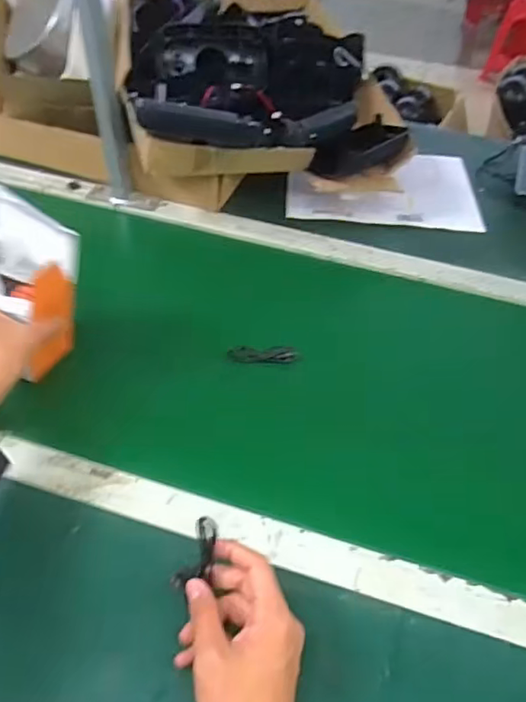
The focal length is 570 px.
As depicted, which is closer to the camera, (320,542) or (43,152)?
(320,542)

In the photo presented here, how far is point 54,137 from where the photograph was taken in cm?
87.0

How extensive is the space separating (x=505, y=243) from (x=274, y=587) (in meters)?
0.68

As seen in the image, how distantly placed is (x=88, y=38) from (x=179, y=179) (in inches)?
7.88

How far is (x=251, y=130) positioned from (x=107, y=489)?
463 millimetres

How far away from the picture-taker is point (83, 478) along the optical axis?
0.54 metres

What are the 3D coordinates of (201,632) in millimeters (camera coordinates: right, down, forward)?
(-43, 200, 403)

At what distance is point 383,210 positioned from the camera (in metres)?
0.87

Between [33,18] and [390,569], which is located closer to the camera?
[390,569]

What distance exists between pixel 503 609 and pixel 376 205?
59.6cm

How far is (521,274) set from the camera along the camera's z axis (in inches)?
33.91

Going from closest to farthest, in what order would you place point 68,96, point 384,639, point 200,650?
point 200,650 < point 384,639 < point 68,96

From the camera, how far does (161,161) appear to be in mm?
738

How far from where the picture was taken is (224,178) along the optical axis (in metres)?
0.80

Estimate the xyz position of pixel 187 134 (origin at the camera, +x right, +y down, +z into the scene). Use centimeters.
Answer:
(-9.4, -26.8, 70.9)

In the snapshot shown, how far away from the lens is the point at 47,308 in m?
0.55

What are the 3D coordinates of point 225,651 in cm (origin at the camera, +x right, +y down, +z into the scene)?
(-2.5, 20.3, 38.5)

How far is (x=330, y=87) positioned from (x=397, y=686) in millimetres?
770

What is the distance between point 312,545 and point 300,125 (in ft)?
1.74

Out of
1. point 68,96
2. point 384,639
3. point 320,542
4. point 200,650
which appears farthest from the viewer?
point 68,96

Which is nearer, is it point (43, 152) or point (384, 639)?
point (384, 639)

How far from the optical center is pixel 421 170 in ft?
3.06

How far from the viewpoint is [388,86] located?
2.08 m
